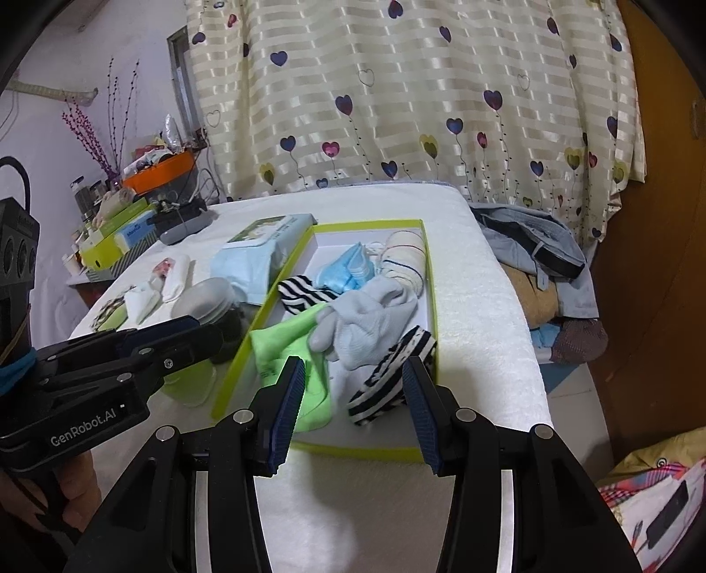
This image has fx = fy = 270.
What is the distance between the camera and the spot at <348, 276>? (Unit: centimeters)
About 25.6cm.

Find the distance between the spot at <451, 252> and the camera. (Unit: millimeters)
About 325mm.

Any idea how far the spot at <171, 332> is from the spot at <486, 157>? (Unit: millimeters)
About 831mm.

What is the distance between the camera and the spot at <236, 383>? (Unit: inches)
About 7.7in.

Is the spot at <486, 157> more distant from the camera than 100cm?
No.

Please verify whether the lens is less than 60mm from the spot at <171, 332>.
No.

